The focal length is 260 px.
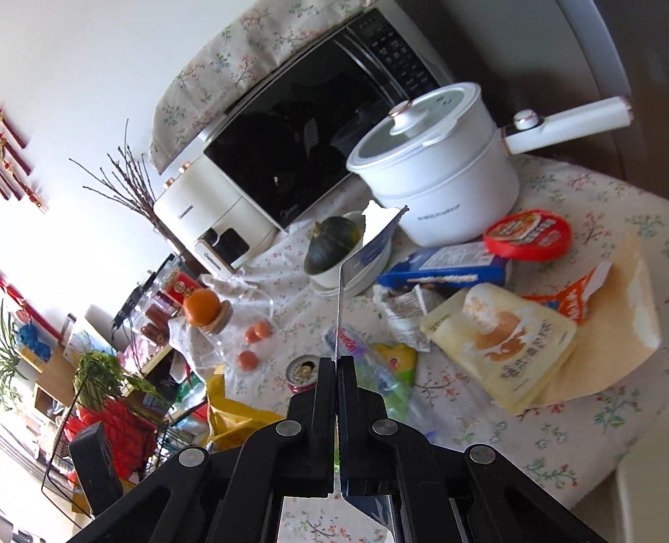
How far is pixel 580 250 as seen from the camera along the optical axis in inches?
9.48

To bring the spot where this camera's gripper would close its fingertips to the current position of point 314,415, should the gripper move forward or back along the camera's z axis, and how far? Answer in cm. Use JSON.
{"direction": "back", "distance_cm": 4.9}

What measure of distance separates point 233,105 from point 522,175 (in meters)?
0.533

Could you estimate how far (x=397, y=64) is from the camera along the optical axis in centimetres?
45.4

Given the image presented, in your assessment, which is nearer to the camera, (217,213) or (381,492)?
(381,492)

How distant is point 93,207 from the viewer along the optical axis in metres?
0.765

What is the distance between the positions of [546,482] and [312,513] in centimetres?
24.9

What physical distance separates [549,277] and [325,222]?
1.187ft

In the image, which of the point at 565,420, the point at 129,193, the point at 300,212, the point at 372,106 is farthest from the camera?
the point at 129,193

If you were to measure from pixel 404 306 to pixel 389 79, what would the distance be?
1.479 feet

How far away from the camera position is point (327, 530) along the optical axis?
9.11 inches

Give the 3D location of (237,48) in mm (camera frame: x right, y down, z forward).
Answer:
(-163, -396, 364)

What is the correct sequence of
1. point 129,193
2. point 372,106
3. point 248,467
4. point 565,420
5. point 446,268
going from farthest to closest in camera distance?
point 129,193 > point 372,106 > point 446,268 > point 565,420 > point 248,467

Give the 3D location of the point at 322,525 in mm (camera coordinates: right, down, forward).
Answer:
(-12, 270, 239)

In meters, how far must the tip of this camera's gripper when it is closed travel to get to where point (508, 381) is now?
0.154

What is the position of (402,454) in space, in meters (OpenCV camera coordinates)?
(0.017, 0.044, 0.063)

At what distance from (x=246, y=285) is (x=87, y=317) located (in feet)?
3.061

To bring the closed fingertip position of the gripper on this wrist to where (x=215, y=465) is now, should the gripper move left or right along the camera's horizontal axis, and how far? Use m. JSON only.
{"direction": "left", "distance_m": 0.032}

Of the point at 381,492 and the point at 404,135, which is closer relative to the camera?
the point at 381,492

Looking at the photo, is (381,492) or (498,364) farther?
(498,364)

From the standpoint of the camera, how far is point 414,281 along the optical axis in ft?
1.120

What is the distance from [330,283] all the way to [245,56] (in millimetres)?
435

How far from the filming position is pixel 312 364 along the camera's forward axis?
321 millimetres

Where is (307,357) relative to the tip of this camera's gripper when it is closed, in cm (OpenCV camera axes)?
(-3.1, 5.3, 20.3)

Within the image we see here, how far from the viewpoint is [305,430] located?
0.074 metres

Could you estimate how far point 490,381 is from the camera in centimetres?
19.6

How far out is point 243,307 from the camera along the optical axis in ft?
2.011
